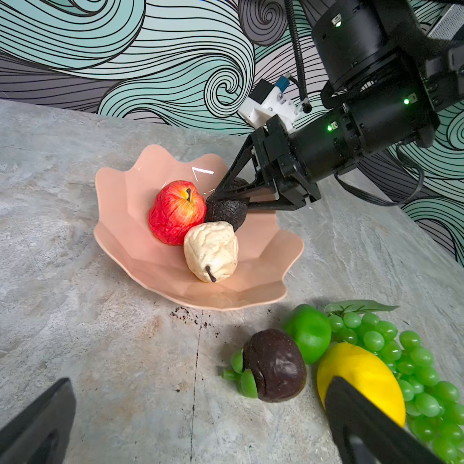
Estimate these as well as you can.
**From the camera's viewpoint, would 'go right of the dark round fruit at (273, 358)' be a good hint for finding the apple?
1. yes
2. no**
2.

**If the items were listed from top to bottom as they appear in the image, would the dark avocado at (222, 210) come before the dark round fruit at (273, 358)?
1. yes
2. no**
1.

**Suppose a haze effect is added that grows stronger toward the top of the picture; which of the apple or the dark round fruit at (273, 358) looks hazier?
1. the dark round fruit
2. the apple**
2.

